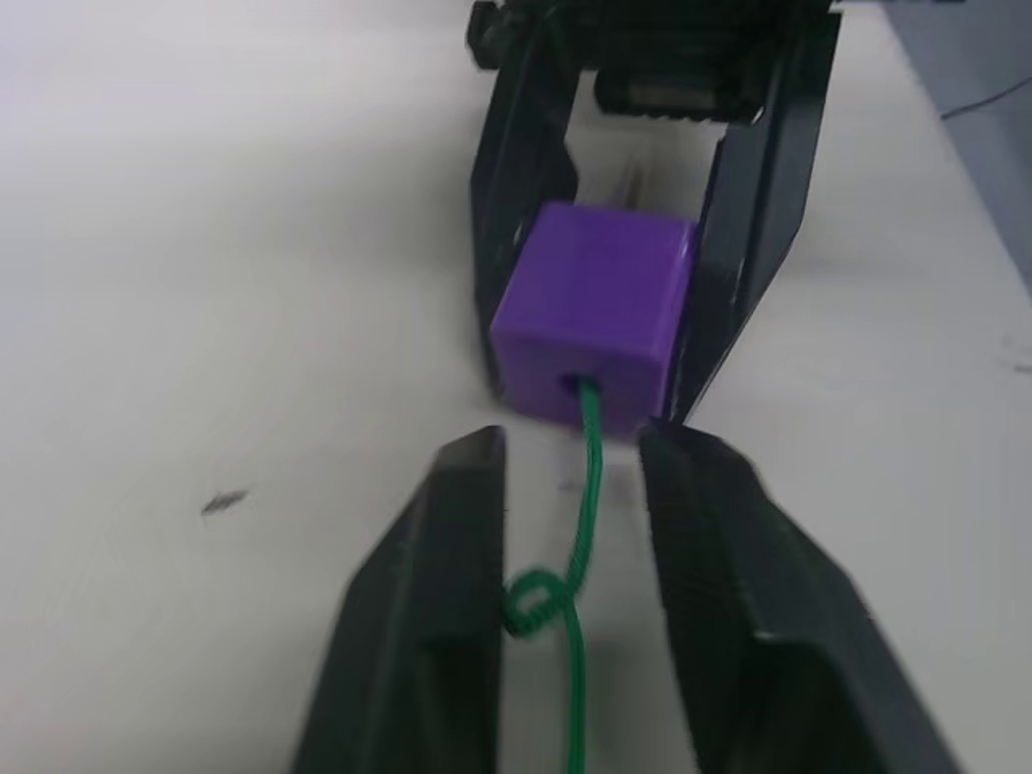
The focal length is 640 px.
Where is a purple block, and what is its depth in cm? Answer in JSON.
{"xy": [589, 307], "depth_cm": 10.4}
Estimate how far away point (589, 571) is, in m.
0.104
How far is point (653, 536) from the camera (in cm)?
8.6
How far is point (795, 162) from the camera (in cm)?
10.7
